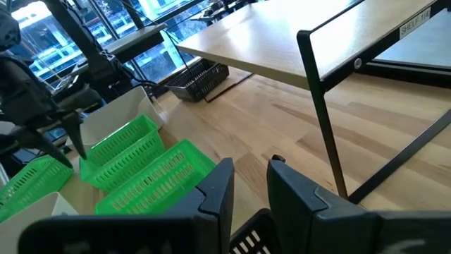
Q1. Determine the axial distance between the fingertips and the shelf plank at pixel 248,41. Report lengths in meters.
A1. Along the tool axis, the shelf plank at pixel 248,41 sits beyond the tool tip by 0.211 meters.

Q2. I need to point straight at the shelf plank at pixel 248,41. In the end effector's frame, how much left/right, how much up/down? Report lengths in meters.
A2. In the gripper's frame, pointing the fingers straight at the shelf plank at pixel 248,41 calls for a shift of 0.013 meters right and 0.056 meters up.

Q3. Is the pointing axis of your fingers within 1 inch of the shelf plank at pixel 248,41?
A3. no

